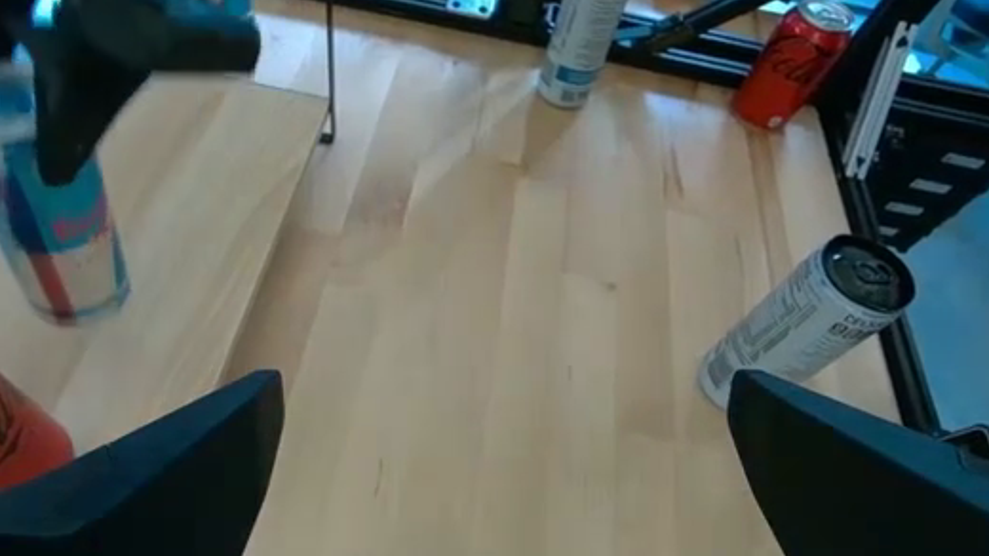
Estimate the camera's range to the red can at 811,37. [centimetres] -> approx. 57.2 centimetres
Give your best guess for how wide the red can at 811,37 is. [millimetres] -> approx. 65 millimetres
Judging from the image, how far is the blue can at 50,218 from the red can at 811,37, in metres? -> approx. 0.635 metres
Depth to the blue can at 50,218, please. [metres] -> approx. 0.273 metres
